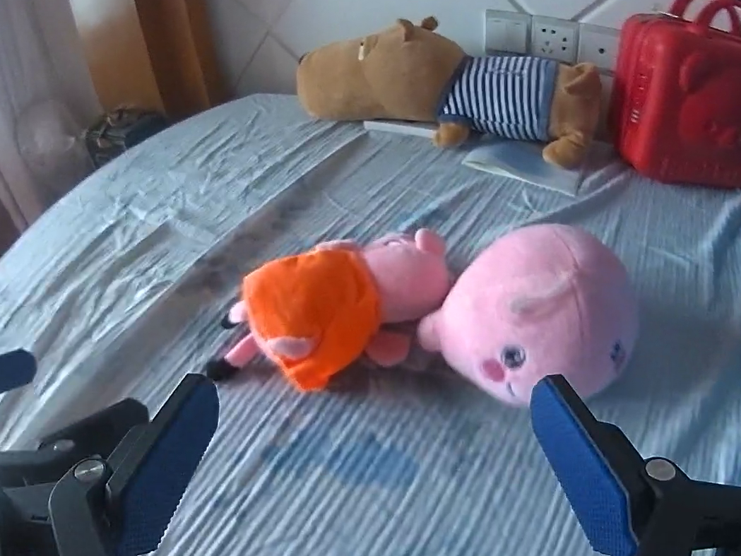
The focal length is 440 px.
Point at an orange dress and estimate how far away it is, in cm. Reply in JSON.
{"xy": [319, 296], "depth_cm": 33.5}
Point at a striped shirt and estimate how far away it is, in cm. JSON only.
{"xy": [499, 95], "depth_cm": 56.6}
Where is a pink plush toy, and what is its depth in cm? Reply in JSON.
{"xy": [547, 302], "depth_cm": 27.3}
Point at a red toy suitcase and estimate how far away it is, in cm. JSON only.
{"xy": [692, 85], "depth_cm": 41.9}
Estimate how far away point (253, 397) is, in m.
0.362
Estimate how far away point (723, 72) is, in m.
0.393
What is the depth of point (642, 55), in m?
0.450
